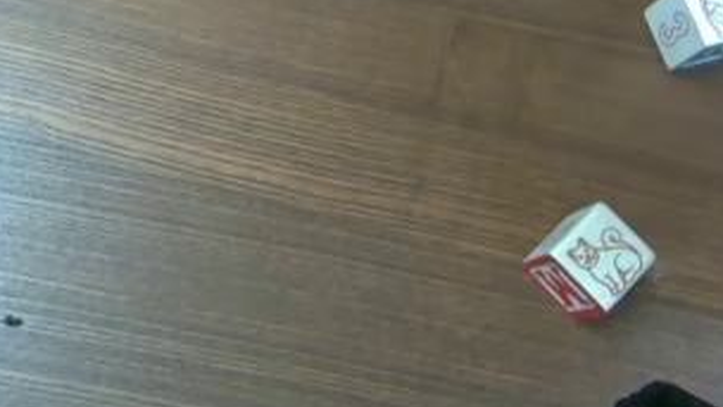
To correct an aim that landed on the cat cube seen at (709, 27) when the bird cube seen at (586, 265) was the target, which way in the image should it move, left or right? Left
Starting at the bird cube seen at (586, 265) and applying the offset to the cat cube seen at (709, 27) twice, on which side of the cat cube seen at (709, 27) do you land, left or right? Right
